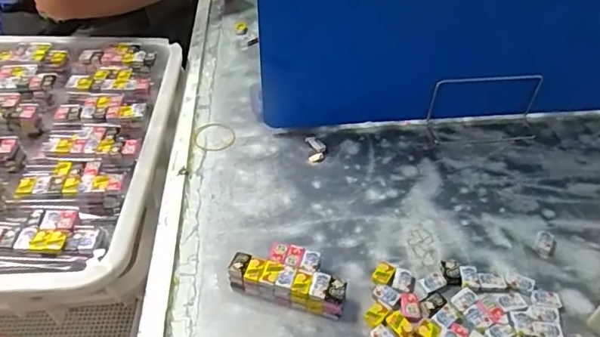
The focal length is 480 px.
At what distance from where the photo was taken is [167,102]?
28.90 inches

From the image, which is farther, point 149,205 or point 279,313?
point 149,205

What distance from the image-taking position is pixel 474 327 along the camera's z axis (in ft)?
1.538

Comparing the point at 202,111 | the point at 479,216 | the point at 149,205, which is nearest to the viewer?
the point at 479,216

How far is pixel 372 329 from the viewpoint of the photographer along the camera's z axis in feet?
1.531

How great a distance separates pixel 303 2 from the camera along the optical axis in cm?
60.2

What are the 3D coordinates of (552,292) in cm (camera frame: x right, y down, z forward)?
(25.8, 12.7, 49.6)

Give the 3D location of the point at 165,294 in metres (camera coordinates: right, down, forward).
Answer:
(-0.141, 0.131, 0.505)

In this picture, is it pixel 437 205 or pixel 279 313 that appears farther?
pixel 437 205

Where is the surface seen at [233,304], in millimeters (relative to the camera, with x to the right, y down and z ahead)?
(-68, 139, 494)

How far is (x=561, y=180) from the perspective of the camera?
626mm

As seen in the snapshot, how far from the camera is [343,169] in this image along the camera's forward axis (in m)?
0.637

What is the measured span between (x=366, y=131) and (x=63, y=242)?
0.411 meters

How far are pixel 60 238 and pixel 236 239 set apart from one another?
0.188 m

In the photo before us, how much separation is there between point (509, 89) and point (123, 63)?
1.937 feet

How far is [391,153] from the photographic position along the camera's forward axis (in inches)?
26.02

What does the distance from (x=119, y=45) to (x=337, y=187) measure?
1.506 feet

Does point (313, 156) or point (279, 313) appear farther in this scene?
point (313, 156)

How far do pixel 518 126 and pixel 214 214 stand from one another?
0.452 metres

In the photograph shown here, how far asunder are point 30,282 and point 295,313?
0.267m

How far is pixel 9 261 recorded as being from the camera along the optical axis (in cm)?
50.8

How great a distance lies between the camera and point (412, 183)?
61.7 centimetres

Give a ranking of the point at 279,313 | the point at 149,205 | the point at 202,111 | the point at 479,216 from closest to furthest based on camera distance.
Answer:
1. the point at 279,313
2. the point at 479,216
3. the point at 149,205
4. the point at 202,111
